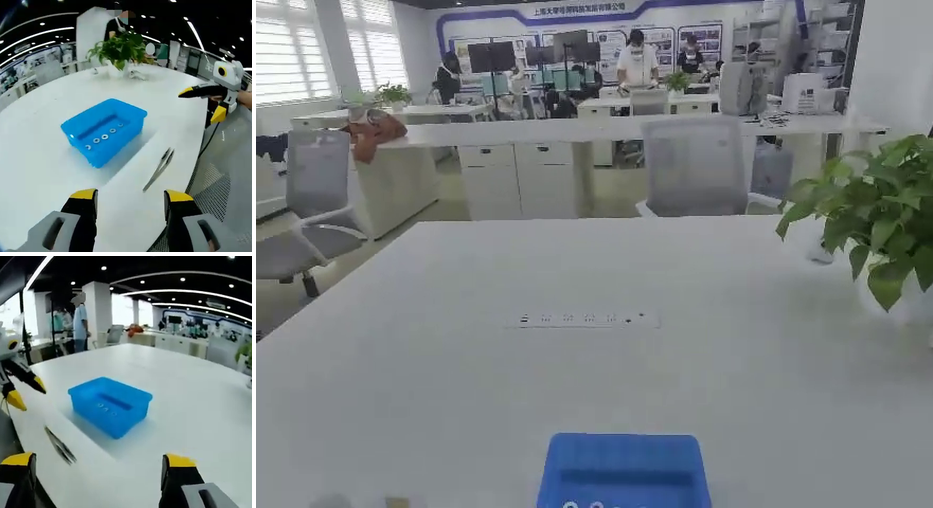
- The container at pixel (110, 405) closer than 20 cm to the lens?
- No.
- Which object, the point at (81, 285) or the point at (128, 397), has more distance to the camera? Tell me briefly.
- Farther: the point at (81, 285)
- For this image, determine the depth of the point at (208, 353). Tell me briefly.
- Somewhere near 144.6 cm.
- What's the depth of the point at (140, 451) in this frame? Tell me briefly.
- Maybe 22.2 cm.
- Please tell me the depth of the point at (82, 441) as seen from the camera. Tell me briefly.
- It's 23.1 cm away.
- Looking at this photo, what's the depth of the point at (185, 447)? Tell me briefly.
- Depth: 22.9 cm.
